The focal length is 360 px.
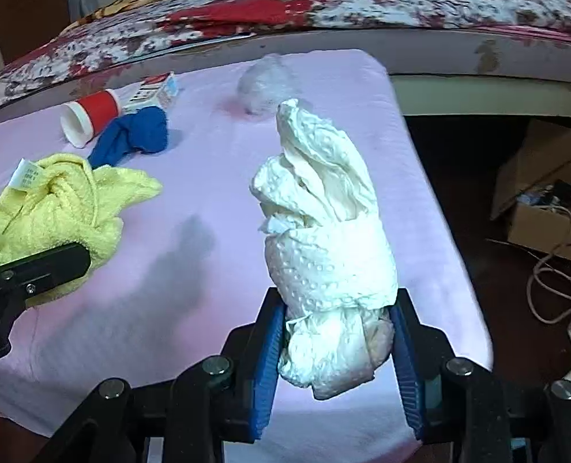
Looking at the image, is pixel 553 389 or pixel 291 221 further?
pixel 291 221

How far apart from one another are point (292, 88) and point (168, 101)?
0.694 feet

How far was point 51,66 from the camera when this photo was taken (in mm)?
630

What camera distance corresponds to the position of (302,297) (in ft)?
0.33

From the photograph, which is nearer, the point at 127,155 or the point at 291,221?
the point at 291,221

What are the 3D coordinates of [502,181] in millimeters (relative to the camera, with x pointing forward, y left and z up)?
(810, -574, 127)

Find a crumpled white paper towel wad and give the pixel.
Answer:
(326,247)

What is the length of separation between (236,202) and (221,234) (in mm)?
37

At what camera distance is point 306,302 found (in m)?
0.10

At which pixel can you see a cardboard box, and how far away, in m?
(539, 178), 0.791 m

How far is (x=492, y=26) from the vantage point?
0.53 m

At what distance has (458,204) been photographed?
84.7cm

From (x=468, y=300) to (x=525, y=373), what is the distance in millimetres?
518

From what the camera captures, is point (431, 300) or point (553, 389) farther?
point (431, 300)

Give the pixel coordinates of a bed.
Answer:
(331, 11)

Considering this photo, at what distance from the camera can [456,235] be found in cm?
78.0

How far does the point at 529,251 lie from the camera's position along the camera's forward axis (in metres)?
0.70

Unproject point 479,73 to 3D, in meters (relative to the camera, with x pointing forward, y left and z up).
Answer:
(0.595, -0.390, 0.324)

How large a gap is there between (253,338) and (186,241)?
0.19 m

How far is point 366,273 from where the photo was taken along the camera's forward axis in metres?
0.10
